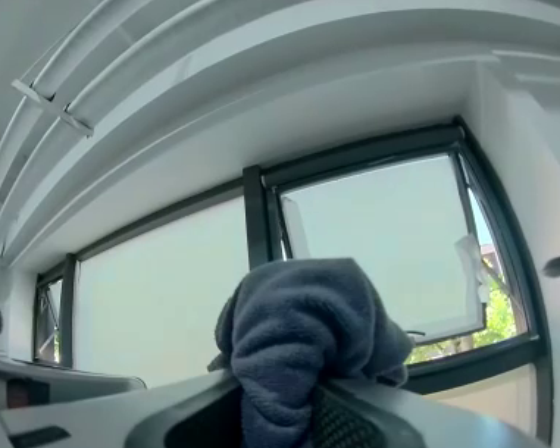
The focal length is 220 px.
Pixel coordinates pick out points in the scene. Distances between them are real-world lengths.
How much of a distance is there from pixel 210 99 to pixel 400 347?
39.15 inches

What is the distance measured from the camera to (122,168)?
0.88 meters

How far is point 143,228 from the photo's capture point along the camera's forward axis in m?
1.21

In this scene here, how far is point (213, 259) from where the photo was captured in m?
1.06

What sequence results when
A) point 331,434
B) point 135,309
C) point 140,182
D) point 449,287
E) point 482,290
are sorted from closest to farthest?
point 331,434, point 482,290, point 449,287, point 140,182, point 135,309

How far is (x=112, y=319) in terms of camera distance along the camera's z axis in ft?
4.00

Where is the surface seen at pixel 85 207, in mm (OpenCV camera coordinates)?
(-1060, -124, 1004)

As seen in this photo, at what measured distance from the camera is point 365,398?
5.7cm

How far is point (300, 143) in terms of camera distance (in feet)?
2.98

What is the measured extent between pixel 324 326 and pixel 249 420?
0.05 metres

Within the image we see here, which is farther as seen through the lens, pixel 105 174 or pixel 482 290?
pixel 105 174

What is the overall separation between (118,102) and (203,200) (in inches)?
23.18

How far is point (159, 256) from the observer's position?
46.45 inches

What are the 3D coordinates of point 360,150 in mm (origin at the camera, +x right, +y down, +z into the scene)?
(317, -298, 848)

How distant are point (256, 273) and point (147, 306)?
4.516 ft

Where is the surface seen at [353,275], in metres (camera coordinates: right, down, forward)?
(0.032, 0.022, 0.090)

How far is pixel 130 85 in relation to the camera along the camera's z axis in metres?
0.73

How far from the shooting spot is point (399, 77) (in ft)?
2.14

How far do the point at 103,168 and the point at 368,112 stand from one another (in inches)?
50.32

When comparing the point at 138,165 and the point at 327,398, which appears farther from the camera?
the point at 138,165

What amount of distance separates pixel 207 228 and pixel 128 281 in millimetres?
696

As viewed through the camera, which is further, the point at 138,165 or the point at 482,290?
the point at 138,165

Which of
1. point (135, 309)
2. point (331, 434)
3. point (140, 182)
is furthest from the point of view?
point (135, 309)
